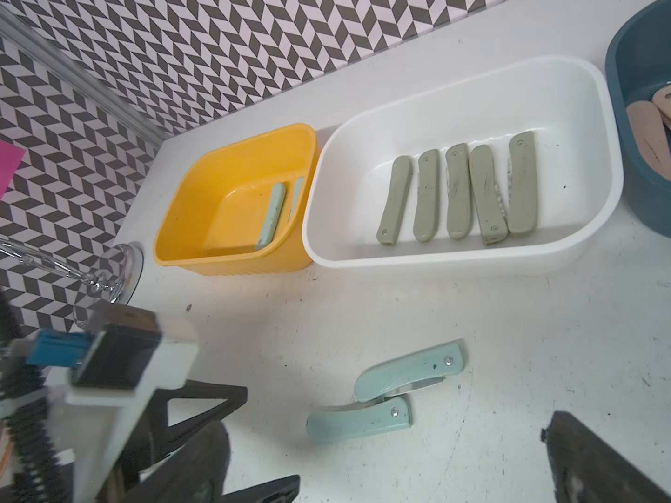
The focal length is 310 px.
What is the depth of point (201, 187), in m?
0.488
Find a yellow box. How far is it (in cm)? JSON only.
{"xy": [211, 227], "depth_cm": 49.0}
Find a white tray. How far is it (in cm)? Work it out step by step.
Pixel: (546, 95)
Edge pixels: (304, 221), (619, 146)
Size in the image = √((619 − 304)² + (221 − 146)²) = 324 px
Actual size ≈ 25.4 cm
Depth = focal length × actual size ÷ size in the image = 310 × 25.4 ÷ 324 = 24.3 cm
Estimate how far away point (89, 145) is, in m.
0.660
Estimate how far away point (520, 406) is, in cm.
21.6
